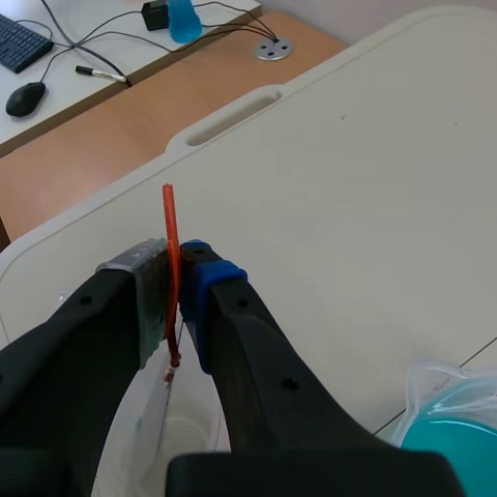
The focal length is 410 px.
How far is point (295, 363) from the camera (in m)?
0.071
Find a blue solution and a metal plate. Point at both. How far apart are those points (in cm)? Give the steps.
Blue solution: at (184, 26), depth ≈ 82.4 cm
Metal plate: at (267, 51), depth ≈ 78.1 cm
Offset in the image plane ≈ 17.9 cm
Depth offset = 82.4 - 78.1 = 4.3 cm
Distance = √(offset in the image plane² + depth offset²) = √(17.9² + 4.3²) = 18.4 cm
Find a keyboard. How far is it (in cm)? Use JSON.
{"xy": [15, 46], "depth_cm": 92.6}
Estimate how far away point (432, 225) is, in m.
0.276
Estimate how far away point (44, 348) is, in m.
0.072
